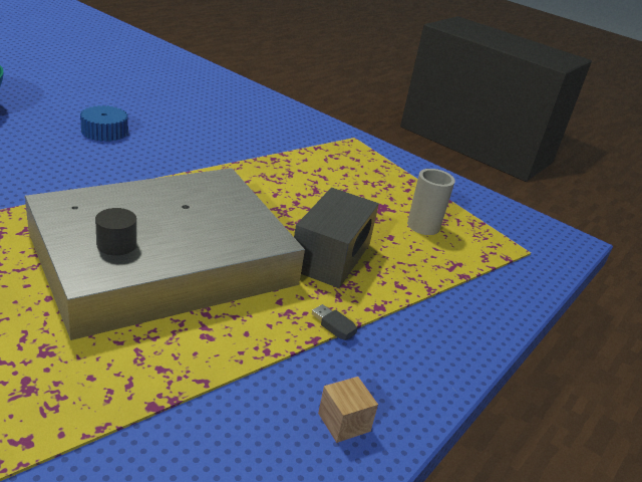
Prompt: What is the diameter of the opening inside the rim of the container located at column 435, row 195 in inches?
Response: 1 inch

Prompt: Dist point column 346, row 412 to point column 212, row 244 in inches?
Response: 7 inches

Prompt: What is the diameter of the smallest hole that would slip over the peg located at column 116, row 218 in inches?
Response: 1 inch

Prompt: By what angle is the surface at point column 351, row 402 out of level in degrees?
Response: 0°

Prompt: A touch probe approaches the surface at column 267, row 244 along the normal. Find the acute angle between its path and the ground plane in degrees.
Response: 90°

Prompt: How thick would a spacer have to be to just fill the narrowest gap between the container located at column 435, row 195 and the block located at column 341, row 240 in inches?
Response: 2 inches

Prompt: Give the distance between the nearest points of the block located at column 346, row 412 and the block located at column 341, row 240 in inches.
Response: 5 inches

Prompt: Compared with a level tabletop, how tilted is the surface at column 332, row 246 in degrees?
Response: 90°

